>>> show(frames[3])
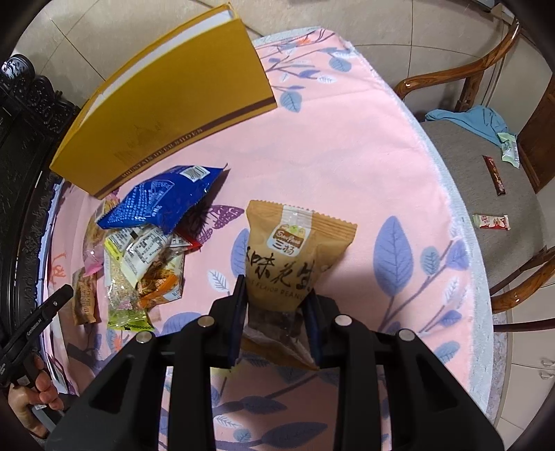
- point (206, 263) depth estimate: 17.5 centimeters
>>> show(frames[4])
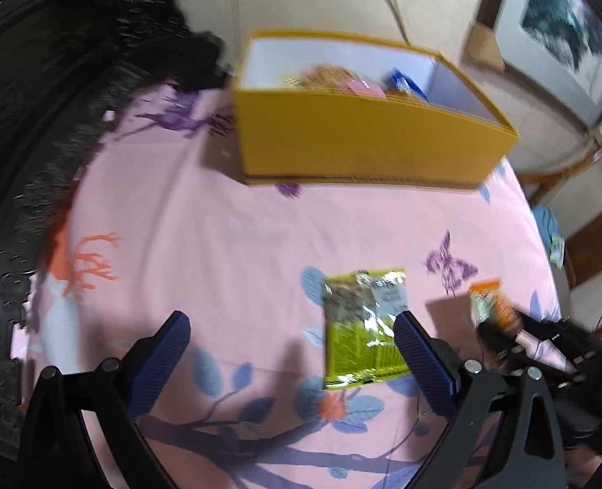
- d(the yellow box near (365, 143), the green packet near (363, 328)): 17.0 centimeters
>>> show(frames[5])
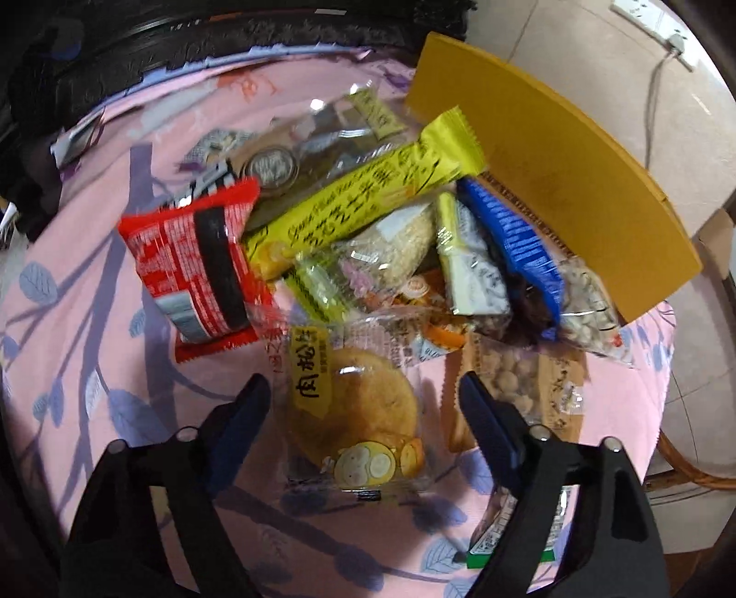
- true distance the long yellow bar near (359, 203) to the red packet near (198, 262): 7.2 centimeters
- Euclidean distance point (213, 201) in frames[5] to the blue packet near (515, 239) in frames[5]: 14.4 centimeters
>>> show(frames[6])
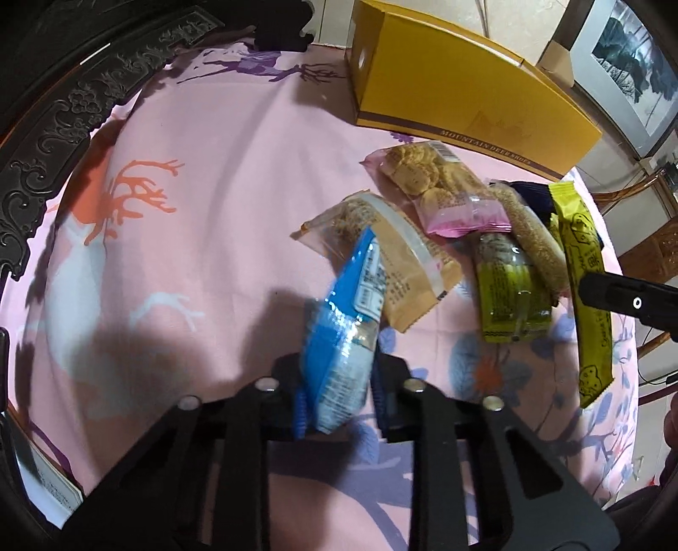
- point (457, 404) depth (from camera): 7.1 centimeters
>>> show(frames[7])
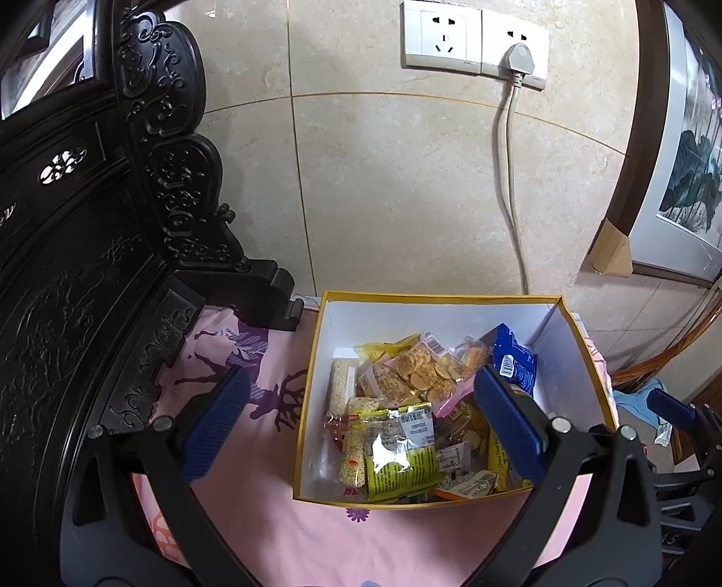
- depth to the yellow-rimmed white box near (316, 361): 26.5 centimeters
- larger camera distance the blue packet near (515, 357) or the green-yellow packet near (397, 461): the blue packet
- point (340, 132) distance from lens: 29.3 centimeters
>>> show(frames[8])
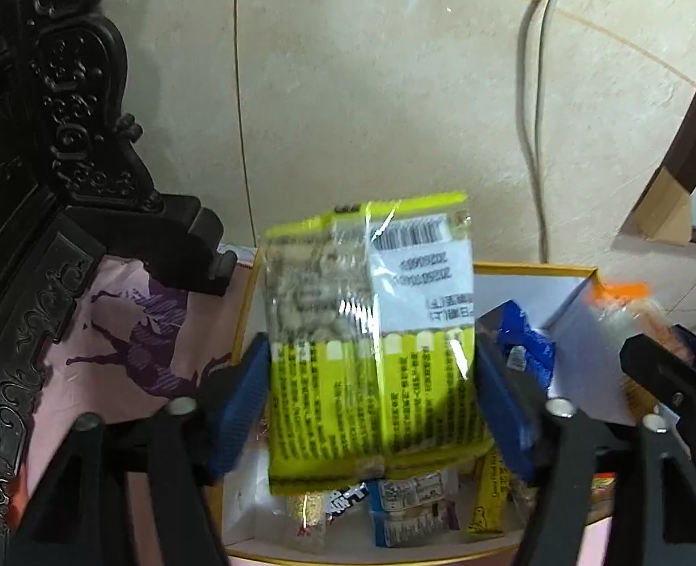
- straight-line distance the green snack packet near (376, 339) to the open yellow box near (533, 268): 23.8 centimeters
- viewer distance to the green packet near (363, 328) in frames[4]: 19.8 centimeters
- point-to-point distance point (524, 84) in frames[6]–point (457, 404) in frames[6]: 27.5 centimeters
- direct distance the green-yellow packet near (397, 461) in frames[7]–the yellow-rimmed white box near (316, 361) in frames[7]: 12.8 centimeters
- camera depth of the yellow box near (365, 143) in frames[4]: 22.8 centimeters
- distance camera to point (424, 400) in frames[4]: 18.3 centimeters
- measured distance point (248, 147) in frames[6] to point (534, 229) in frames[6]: 23.8 centimeters
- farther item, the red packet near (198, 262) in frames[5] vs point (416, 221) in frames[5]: point (416, 221) in frames[5]
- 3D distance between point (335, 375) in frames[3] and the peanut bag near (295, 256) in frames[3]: 9.4 centimeters
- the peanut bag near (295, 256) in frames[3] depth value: 10.7 centimeters
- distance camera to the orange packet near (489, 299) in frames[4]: 16.8 centimeters
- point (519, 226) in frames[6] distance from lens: 16.5 centimeters
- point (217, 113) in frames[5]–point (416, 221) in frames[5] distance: 26.6 centimeters
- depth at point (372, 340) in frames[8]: 10.8 centimeters
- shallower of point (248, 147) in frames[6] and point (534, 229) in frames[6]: point (534, 229) in frames[6]
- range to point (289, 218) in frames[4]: 26.2 centimeters
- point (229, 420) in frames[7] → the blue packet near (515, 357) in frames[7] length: 33.0 centimeters
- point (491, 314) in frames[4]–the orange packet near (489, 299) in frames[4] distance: 1.4 centimeters
